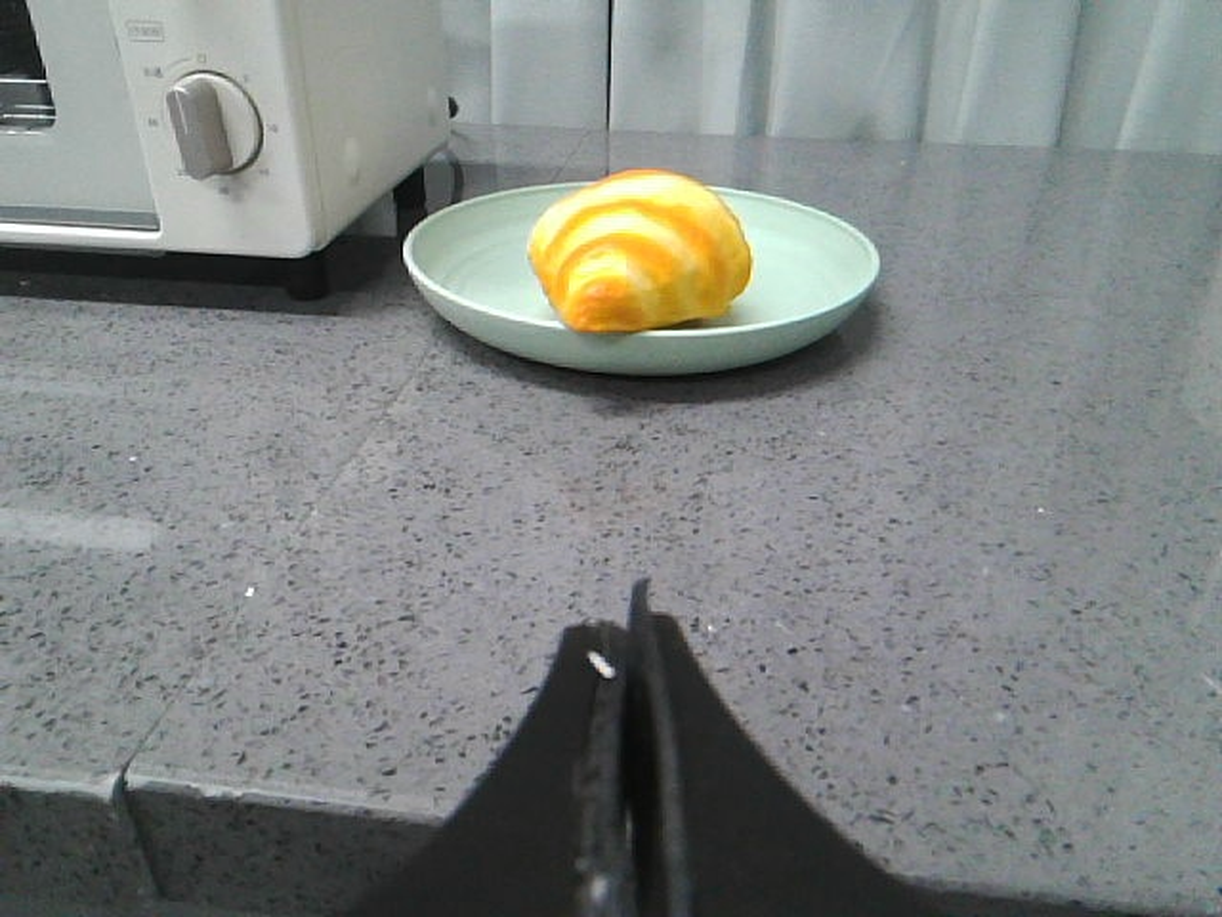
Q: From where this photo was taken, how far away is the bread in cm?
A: 31.1 cm
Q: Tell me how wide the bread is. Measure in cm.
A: 7.6 cm
